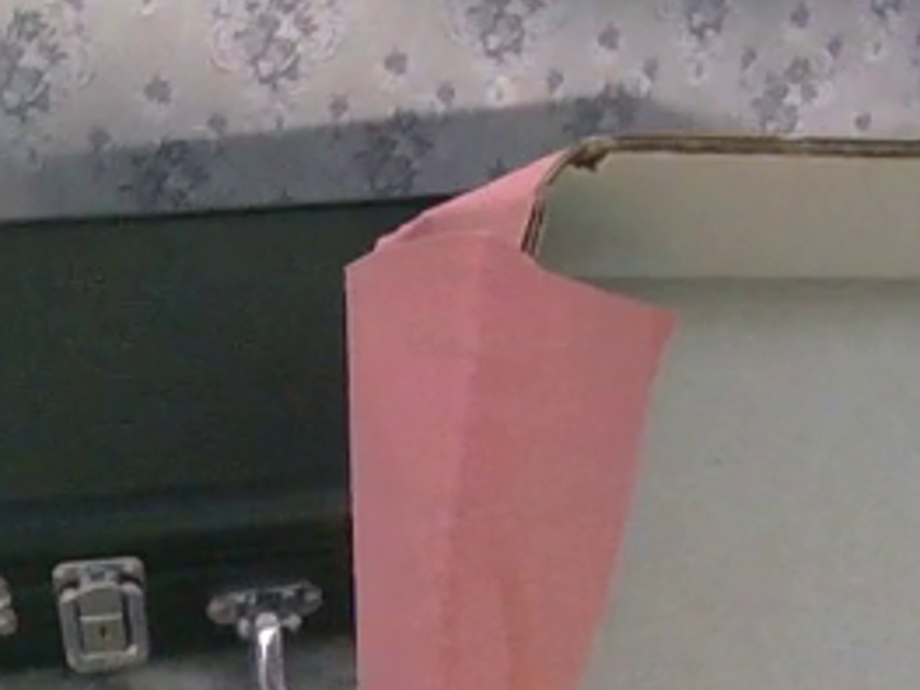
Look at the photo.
Does the silver latch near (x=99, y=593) lie within pixel columns width / 2 to width? Answer: no
If you swept your gaze across the photo from one side edge to the other, which edge, left or right, should you start from to reach the silver latch as late as possible? Answer: right
